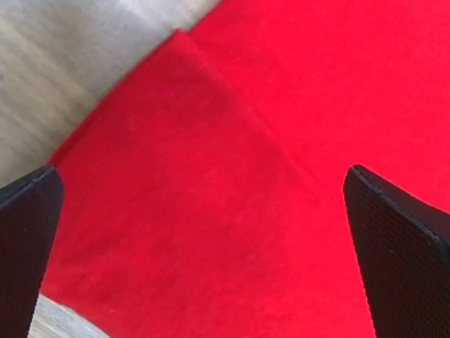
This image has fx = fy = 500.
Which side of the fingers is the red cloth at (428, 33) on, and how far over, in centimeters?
10.2 centimeters right
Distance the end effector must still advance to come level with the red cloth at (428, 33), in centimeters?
about 9.5 centimeters
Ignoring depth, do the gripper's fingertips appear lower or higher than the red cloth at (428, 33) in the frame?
lower
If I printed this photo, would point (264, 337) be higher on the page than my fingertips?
no
